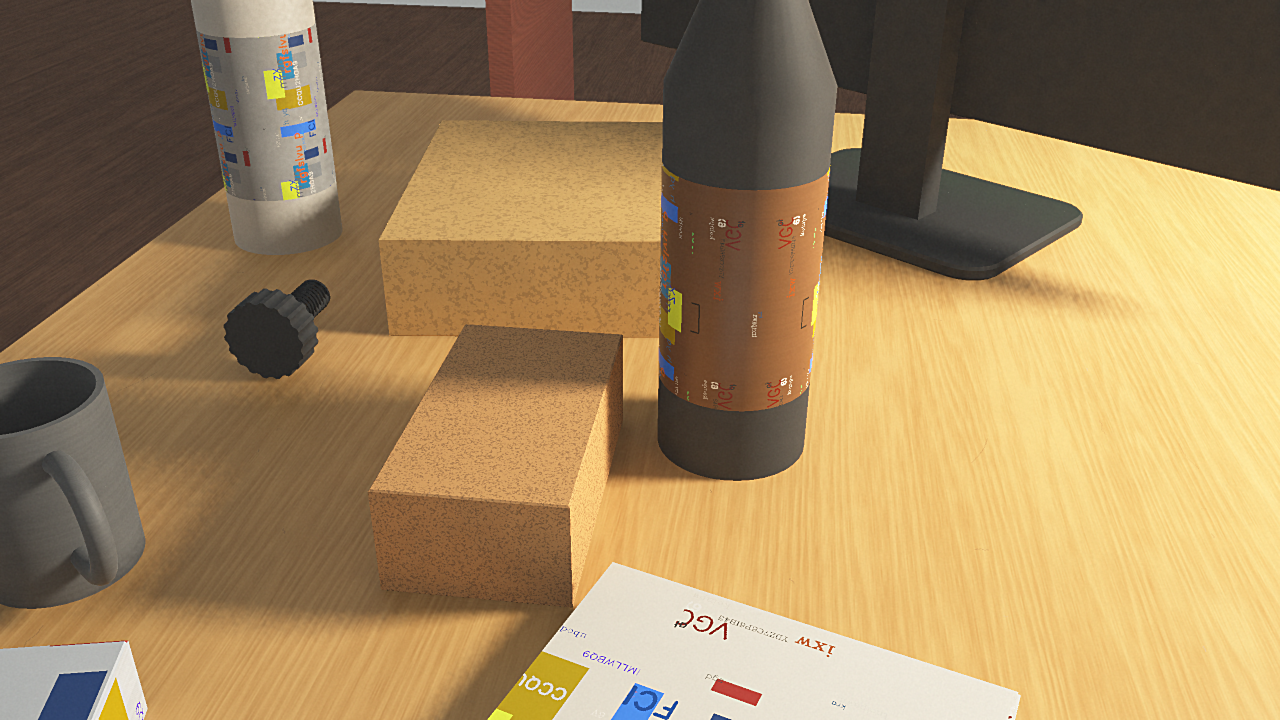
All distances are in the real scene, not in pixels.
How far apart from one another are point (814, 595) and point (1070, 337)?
30.3 centimetres

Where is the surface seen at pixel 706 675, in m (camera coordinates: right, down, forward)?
(0.024, 0.114, 0.406)

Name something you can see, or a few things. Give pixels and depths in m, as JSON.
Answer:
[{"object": "box", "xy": [528, 230], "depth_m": 0.659}, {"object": "bolt", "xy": [276, 328], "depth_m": 0.614}]

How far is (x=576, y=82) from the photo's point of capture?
3891 millimetres

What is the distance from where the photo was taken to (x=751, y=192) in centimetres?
47.6

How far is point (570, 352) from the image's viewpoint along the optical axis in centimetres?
55.2

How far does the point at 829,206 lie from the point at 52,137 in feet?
10.359

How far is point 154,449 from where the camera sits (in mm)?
569

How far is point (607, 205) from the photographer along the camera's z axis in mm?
696

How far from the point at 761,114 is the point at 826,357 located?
9.07 inches

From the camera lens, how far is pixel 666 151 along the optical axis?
0.495 metres

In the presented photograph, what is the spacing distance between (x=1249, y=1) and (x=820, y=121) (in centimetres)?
34.0

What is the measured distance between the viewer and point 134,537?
1.600 feet

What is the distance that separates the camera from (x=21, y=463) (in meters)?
0.433

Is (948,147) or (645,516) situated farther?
(948,147)

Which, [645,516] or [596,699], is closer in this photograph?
[596,699]

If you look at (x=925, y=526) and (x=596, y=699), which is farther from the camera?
(x=925, y=526)

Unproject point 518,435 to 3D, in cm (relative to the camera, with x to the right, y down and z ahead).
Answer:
(-5.3, 3.3, 48.6)
